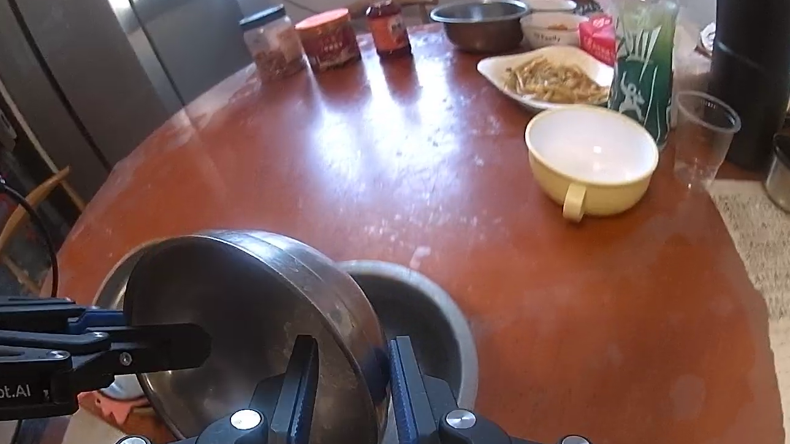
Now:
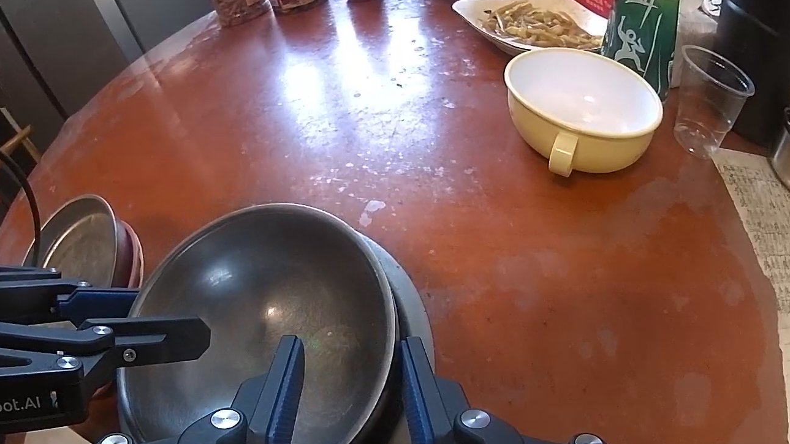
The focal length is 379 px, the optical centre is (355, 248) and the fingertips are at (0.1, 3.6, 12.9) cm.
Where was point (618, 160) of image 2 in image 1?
[622, 203]
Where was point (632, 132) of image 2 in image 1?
[633, 178]
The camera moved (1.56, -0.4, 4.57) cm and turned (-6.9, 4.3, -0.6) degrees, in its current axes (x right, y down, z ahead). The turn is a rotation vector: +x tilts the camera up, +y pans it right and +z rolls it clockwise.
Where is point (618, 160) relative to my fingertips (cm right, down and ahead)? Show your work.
Same point in image 1: (622, 203)
Lens distortion: too large to triangulate
Estimated depth ≈ 18.7 cm
Right of the camera ≈ 16.1 cm
Down from the camera ≈ -5.4 cm
Offset = (right, down, depth) - fingertips = (16.1, -5.4, 18.7) - (0.1, 3.6, 12.9) = (16.0, -9.0, 5.8) cm
Between the fingers? no
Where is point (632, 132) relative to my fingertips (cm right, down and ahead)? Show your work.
Same point in image 1: (633, 178)
Lens distortion: too large to triangulate
Estimated depth ≈ 16.6 cm
Right of the camera ≈ 15.8 cm
Down from the camera ≈ -6.6 cm
Offset = (right, down, depth) - fingertips = (15.8, -6.6, 16.6) - (0.1, 3.6, 12.9) = (15.7, -10.2, 3.7) cm
Between the fingers? no
